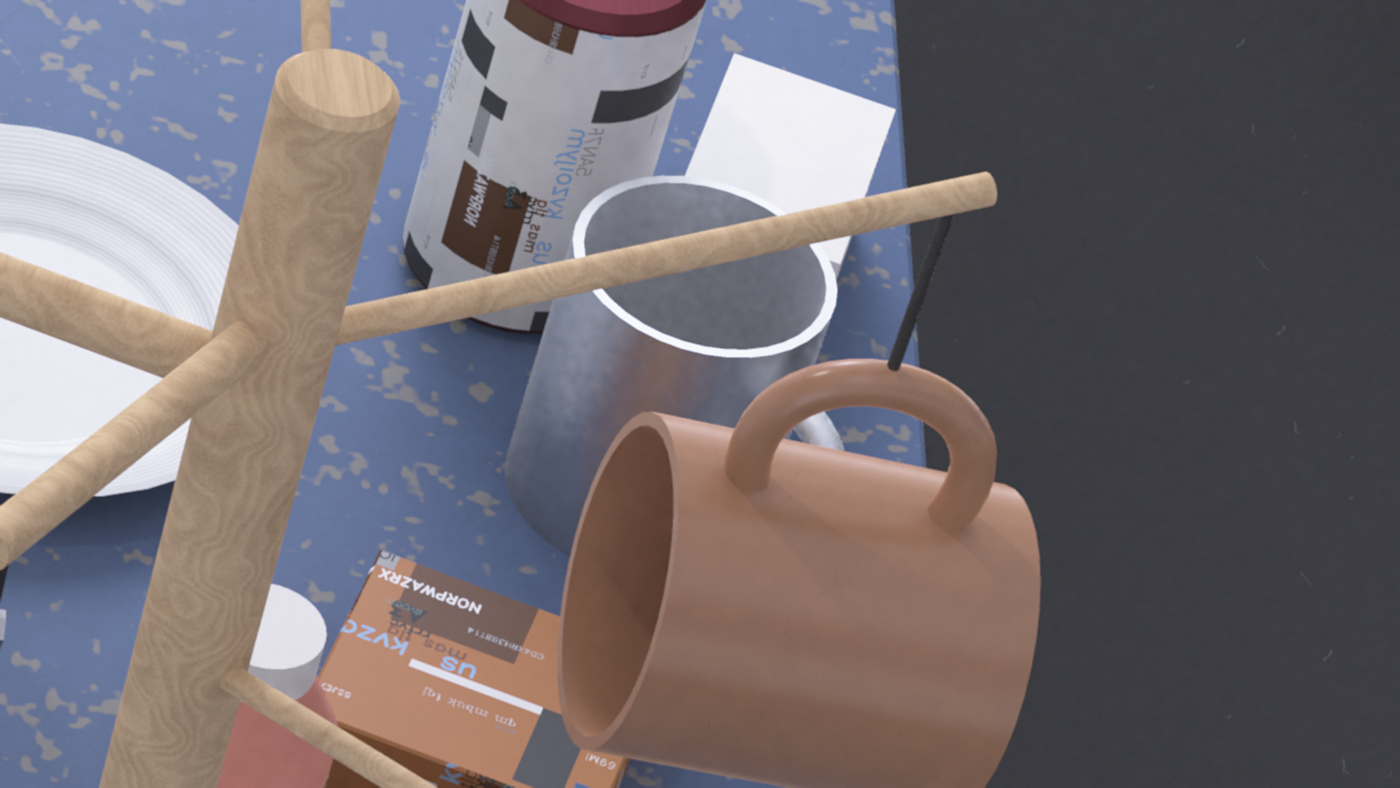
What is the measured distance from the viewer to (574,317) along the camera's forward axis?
5.106ft

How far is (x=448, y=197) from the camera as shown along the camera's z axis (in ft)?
5.369

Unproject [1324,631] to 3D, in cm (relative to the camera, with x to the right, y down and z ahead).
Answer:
(31.9, 12.1, 287.3)

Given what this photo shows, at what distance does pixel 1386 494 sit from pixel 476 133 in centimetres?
142.1

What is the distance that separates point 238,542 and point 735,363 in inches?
17.64

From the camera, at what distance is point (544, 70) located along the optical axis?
5.222 ft

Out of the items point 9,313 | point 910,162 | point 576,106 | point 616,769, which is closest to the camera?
point 9,313

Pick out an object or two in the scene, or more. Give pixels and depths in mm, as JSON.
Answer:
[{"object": "mug", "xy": [802, 595], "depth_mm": 1181}]

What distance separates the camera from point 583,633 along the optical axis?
1.238 meters

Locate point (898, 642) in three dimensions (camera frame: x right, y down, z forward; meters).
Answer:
(0.042, 0.052, 1.188)

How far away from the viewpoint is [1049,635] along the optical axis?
2.820 meters

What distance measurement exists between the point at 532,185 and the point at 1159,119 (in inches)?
62.15

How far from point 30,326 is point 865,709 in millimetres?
209

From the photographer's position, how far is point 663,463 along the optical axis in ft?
4.039

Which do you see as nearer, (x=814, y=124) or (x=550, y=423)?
(x=550, y=423)

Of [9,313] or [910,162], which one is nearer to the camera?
[9,313]

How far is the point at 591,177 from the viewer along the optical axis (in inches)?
63.69

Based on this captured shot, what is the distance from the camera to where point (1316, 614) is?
288.1 cm
